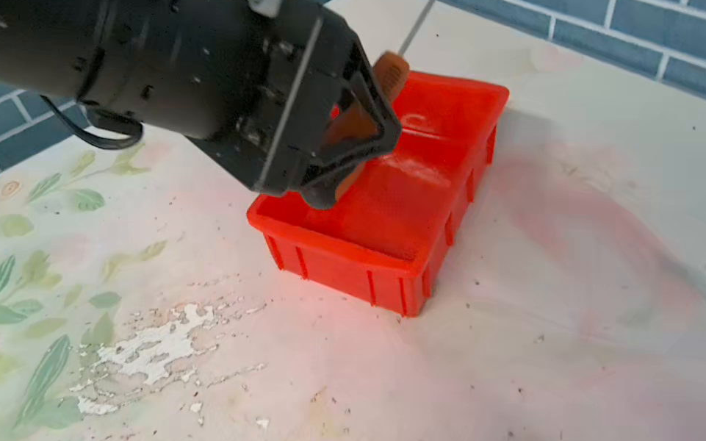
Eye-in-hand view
Q1. At what distance from the camera does the surface at x=560, y=132 appear?
A1. Close to 462 millimeters.

Q2. checking depth order, the surface at x=548, y=219 or the surface at x=520, y=38 nearer the camera?
A2. That would be the surface at x=548, y=219.

Q3. How do the surface at x=301, y=426 and the surface at x=33, y=224 compare, which is closer to the camera?
A3. The surface at x=301, y=426 is closer.

Q4. Please estimate how far the surface at x=51, y=32 lies from the surface at x=520, y=38.
A4. They're about 532 millimeters apart.

Q5. Along the viewing direction, how far away is the surface at x=51, y=32?
A5. Looks like 125 millimeters.

Q6. How far apart, point to point, are the surface at x=301, y=426 and the surface at x=341, y=42?
A6. Best guess: 228 millimeters.

Q7. What is the depth value of the surface at x=341, y=42?
A7. The camera is 170 millimeters from the surface at x=341, y=42.

